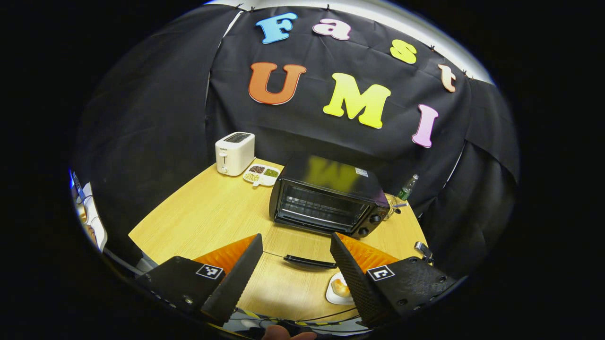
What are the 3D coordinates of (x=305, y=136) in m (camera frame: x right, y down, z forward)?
(0.023, -0.223, 0.760)

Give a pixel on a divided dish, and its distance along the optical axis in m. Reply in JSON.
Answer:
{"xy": [262, 174], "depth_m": 0.631}

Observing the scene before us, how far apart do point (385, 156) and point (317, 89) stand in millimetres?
544

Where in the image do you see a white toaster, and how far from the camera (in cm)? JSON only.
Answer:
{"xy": [234, 152], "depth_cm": 53.5}

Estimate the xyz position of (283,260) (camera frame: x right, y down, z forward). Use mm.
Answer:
(-46, 263, 342)

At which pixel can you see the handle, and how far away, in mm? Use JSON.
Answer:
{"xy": [310, 261], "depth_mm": 304}

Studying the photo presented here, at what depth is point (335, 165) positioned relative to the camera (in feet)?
1.632

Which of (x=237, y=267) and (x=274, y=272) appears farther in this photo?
(x=274, y=272)

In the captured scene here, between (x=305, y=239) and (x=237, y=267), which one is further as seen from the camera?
(x=305, y=239)

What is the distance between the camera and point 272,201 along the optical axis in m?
0.407

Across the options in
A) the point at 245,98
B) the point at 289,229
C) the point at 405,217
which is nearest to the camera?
the point at 289,229

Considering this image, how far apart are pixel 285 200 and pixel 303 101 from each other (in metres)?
0.544

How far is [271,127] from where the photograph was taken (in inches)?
29.56

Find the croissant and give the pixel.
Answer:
[340, 287]

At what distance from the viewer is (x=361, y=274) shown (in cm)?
7.0

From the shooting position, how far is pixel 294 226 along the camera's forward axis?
45.5 cm

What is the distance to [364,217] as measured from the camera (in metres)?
0.383

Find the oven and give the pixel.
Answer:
(326, 198)

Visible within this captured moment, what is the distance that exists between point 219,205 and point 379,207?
0.495 meters

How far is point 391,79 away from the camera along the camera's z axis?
531mm

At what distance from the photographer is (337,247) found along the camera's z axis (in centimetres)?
12.5

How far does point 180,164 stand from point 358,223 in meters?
0.967
